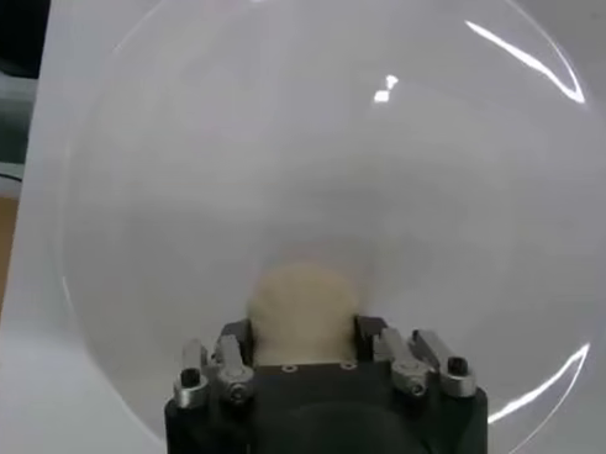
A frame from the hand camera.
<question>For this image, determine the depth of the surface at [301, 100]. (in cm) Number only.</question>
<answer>24.9</answer>
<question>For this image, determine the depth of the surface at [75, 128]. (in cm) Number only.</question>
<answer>23.8</answer>
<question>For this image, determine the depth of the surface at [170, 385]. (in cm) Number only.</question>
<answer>22.5</answer>
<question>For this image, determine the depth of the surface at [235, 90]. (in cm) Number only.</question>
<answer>24.1</answer>
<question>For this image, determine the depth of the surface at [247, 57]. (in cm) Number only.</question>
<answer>24.2</answer>
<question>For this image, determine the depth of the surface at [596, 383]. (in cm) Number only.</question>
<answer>24.6</answer>
